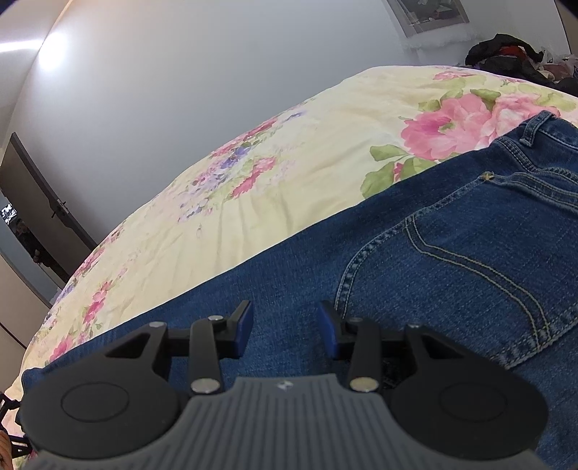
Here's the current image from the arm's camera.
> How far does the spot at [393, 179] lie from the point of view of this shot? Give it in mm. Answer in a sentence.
The camera is separated from the spot at [393, 179] by 240 millimeters.
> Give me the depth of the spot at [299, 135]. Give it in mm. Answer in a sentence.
The distance from the camera to the spot at [299, 135] is 503 millimeters.
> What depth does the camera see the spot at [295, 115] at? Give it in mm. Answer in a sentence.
The z-distance from the camera to the spot at [295, 115] is 676 millimeters.
